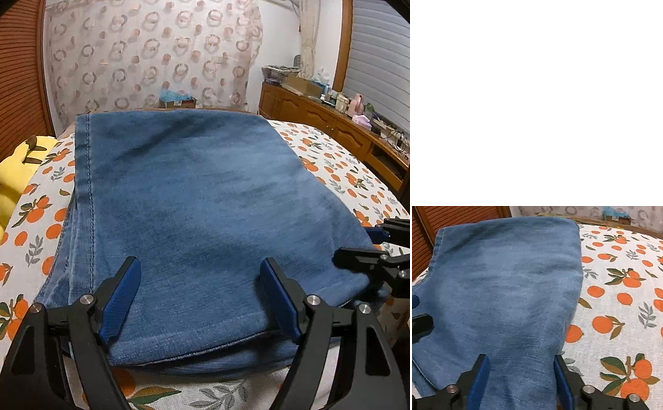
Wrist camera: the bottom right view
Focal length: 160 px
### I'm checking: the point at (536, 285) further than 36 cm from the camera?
No

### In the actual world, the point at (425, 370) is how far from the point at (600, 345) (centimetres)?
15.0

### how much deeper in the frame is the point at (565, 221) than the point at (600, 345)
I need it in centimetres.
6.7

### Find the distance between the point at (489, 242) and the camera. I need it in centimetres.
21.2

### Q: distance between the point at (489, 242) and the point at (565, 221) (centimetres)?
11.0

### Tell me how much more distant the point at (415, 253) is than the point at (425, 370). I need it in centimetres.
55.5

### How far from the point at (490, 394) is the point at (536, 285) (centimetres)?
10.7

